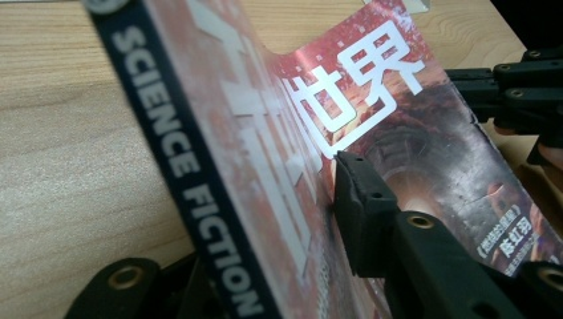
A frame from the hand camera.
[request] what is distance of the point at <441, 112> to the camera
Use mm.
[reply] About 147 millimetres from the camera.
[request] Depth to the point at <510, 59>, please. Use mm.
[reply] Close to 310 millimetres.
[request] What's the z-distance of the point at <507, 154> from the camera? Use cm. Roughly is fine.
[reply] The point at <507, 154> sits about 22 centimetres away.
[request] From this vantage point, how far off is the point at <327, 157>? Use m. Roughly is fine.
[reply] Looks like 0.12 metres.
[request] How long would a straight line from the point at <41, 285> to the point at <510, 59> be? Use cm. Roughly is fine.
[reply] Close to 41 centimetres.
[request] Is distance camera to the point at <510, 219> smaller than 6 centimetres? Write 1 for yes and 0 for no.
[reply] 0
